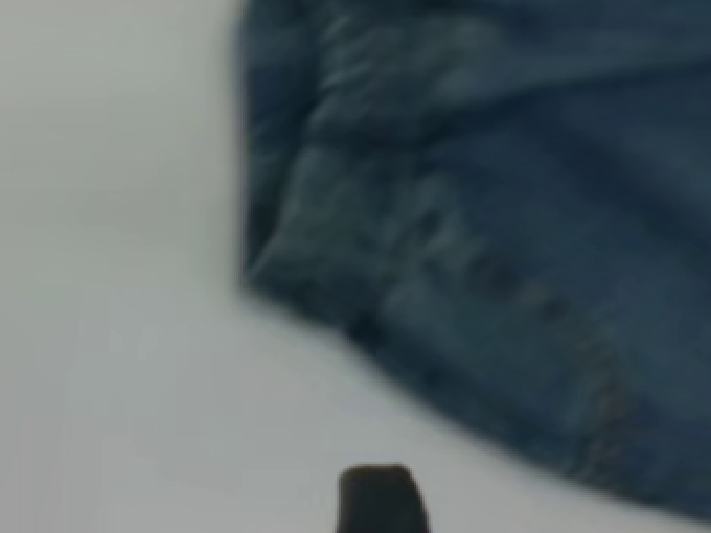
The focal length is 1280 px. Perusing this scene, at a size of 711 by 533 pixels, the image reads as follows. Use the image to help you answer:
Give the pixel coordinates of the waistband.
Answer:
(304, 63)

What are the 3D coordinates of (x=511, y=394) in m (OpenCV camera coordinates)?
(0.052, 0.043, 0.435)

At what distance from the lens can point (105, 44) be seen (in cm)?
47.4

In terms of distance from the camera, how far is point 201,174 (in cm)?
46.2

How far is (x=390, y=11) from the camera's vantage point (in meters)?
0.46

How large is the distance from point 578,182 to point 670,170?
3.2cm

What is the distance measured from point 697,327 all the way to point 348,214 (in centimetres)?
12.4

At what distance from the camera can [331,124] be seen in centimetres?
44.5

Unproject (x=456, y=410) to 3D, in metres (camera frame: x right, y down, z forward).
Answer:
(0.034, 0.049, 0.436)

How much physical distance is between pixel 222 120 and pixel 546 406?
0.508ft

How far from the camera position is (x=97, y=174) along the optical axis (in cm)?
45.6

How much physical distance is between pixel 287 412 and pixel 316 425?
1.1 centimetres

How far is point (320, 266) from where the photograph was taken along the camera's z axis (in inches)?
17.03

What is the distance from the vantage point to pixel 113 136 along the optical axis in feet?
1.52

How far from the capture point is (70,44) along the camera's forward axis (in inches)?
18.60
